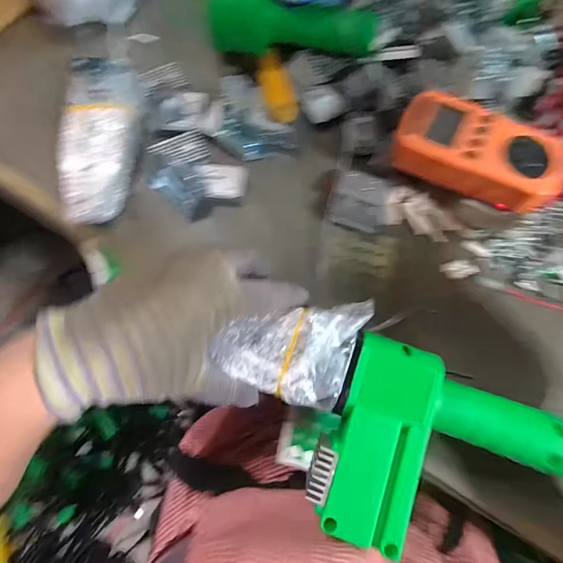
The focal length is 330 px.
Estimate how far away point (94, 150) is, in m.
0.304
